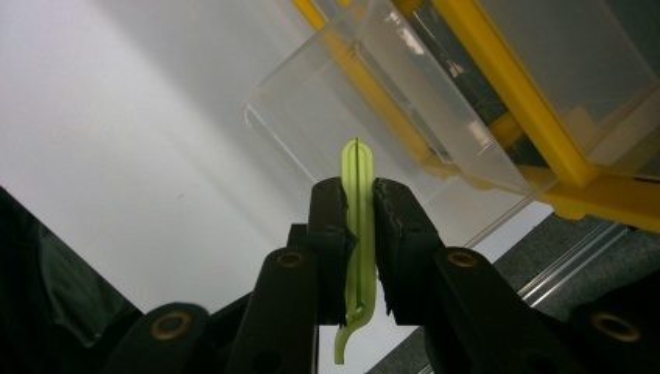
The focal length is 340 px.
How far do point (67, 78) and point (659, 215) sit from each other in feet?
1.42

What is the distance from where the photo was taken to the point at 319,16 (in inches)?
11.83

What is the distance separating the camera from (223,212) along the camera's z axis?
34.8 centimetres

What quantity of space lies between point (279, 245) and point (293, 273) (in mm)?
296

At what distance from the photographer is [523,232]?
364 millimetres

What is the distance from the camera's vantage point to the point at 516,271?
1.15 meters

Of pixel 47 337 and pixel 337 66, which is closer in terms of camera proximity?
pixel 337 66

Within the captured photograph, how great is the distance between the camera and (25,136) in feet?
1.08

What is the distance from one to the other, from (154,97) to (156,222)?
0.12 m

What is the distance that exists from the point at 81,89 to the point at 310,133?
22.5cm

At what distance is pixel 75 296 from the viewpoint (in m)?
0.41

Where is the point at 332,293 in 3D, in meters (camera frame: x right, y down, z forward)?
(0.001, 0.023, 0.074)

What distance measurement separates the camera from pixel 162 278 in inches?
13.92

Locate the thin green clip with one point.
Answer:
[357, 167]

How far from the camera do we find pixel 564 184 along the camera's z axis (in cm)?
14.8

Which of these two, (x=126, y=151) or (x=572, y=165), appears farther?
(x=126, y=151)

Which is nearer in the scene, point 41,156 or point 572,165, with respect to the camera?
point 572,165

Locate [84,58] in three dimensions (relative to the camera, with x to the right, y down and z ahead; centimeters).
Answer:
(-23.4, -12.3, 32.1)
